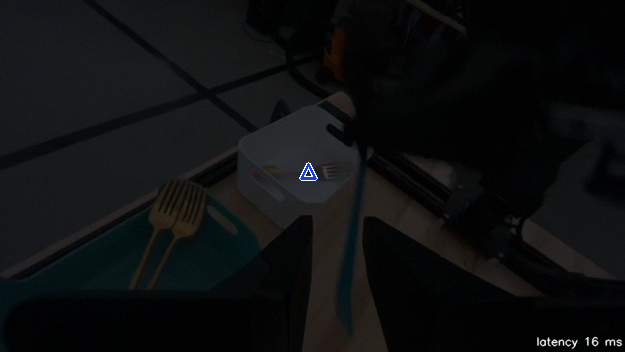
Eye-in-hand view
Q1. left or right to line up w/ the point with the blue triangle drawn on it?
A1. Left, no doubt.

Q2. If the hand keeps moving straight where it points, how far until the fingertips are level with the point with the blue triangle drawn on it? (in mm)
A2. Close to 413 mm.

